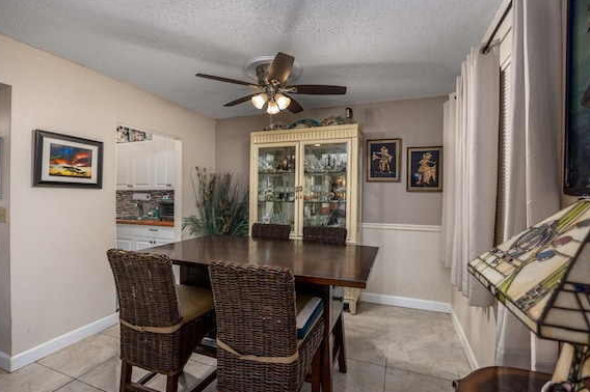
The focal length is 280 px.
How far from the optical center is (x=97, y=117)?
2566 millimetres

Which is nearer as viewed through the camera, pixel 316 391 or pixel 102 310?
pixel 316 391

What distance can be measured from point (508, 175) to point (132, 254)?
177 centimetres

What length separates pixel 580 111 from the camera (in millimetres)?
934

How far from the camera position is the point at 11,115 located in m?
2.00

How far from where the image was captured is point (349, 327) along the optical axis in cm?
283

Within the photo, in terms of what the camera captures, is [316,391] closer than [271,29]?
Yes

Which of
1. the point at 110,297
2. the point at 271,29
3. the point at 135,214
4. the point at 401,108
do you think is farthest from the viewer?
the point at 135,214

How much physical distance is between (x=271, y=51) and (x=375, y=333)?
2656mm

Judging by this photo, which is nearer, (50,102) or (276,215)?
(50,102)

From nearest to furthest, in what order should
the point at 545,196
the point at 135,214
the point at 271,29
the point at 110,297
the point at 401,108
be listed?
1. the point at 545,196
2. the point at 271,29
3. the point at 110,297
4. the point at 401,108
5. the point at 135,214

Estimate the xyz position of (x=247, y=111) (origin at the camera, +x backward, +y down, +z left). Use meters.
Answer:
(-3.75, -1.12, 0.63)

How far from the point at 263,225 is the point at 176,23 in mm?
1727

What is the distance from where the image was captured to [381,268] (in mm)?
3408

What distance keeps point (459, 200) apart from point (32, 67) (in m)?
3.42

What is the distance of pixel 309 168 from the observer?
135 inches

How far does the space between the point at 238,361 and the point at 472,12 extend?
237cm

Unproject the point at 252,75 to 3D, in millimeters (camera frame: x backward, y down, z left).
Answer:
(-2490, -1065, 373)

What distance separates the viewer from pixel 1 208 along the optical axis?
204cm

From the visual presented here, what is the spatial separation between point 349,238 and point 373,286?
787 mm

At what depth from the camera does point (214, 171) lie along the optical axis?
13.7 feet

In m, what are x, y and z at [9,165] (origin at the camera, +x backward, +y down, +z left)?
(-2.00, -0.22, 2.07)

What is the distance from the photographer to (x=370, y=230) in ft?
11.3
